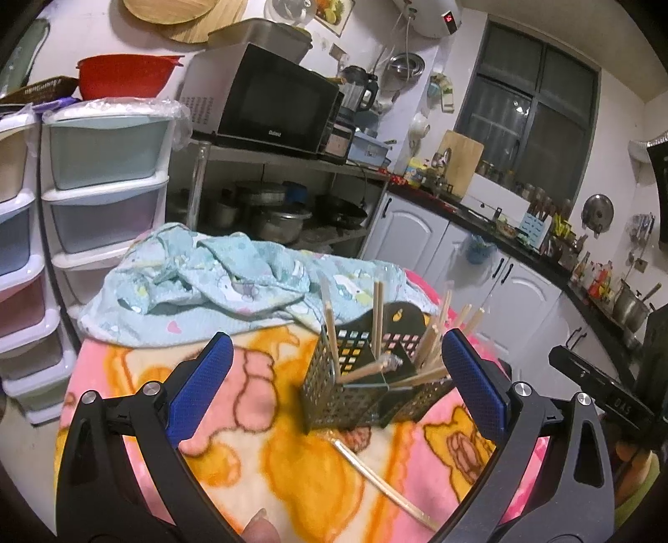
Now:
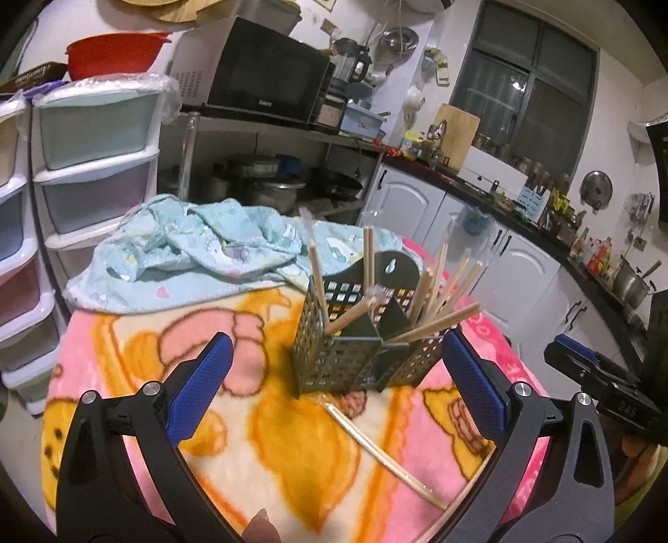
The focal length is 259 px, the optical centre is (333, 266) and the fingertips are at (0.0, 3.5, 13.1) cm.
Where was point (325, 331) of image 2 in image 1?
[336, 381]
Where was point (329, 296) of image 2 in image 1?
[339, 343]
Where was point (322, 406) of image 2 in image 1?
[329, 441]
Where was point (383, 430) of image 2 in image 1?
[385, 462]
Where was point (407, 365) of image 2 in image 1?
[410, 404]
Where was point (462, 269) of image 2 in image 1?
[466, 312]
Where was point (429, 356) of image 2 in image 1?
[431, 396]
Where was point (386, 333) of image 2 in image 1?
[392, 377]
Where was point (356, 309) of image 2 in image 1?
[368, 368]
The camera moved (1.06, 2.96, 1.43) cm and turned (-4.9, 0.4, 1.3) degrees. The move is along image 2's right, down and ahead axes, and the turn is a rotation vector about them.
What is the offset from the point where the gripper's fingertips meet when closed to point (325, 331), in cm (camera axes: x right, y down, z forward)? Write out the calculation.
In image 1: (336, 381)
Lens distortion: too large to triangulate
Estimated depth: about 21.0 cm
Right of the camera = (x - centre x) * depth / focal length = (325 - 333) * 21.0 / 259 = -0.6 cm
Down from the camera = (y - centre y) * depth / focal length = (331 - 266) * 21.0 / 259 = 5.3 cm
From the fingertips = (right, down, depth) - fingertips = (-0.6, 5.3, 21.0) - (0.0, 3.5, 13.1) = (-0.6, 1.8, 7.9) cm
Between the fingers? no
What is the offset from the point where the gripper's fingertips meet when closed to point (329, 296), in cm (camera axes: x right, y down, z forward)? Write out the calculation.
In image 1: (339, 343)
Lens distortion: too large to triangulate
Estimated depth: about 28.1 cm
Right of the camera = (x - centre x) * depth / focal length = (329 - 333) * 28.1 / 259 = -0.4 cm
Down from the camera = (y - centre y) * depth / focal length = (296 - 266) * 28.1 / 259 = 3.3 cm
From the fingertips = (right, down, depth) - fingertips = (-0.4, 3.3, 28.1) - (0.0, 3.5, 13.1) = (-0.4, -0.2, 15.0) cm
Between the fingers? no
